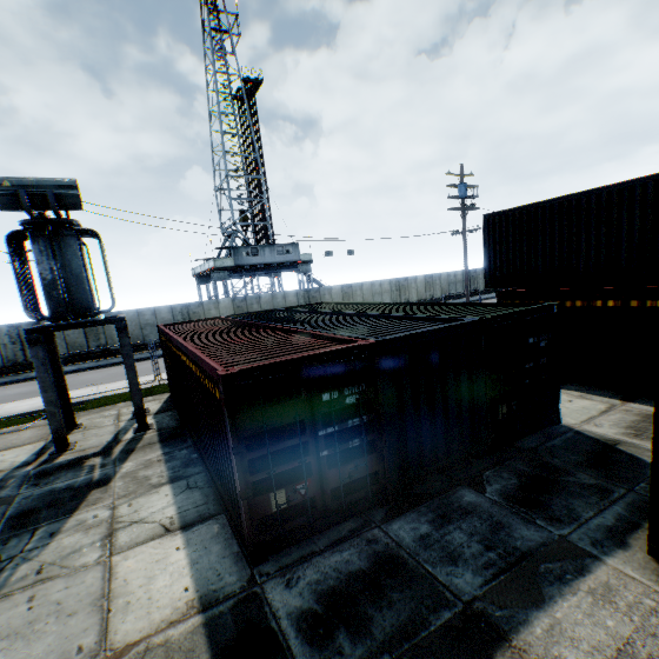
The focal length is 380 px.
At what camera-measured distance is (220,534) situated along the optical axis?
639 centimetres

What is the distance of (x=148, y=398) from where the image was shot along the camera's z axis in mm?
16005

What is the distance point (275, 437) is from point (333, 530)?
200 centimetres

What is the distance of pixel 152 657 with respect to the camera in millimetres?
4286

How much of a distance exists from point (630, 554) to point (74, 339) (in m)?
32.5

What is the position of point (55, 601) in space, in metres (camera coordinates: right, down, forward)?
(-3.94, 3.94, 5.33)

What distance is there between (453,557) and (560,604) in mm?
1365

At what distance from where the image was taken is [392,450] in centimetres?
668

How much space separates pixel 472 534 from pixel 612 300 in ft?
28.8

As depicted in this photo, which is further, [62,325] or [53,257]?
[62,325]

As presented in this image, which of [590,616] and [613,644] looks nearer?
[613,644]

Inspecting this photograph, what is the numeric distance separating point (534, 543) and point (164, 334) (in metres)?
12.9

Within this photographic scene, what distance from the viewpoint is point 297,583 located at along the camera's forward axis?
5116 mm

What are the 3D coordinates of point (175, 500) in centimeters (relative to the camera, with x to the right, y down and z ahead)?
(-316, 355, 766)

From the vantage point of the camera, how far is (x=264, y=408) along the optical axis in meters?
5.51

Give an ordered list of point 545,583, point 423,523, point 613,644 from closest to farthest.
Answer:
point 613,644, point 545,583, point 423,523

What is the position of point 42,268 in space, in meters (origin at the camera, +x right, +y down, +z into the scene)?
(-7.83, -1.61, 10.64)

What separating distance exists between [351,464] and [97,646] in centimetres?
402

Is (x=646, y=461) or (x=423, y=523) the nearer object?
(x=423, y=523)

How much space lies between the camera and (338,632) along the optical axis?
4295 mm

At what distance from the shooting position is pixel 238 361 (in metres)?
6.57

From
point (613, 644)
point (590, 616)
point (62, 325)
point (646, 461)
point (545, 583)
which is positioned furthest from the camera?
point (62, 325)

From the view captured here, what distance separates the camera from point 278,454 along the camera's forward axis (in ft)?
18.7
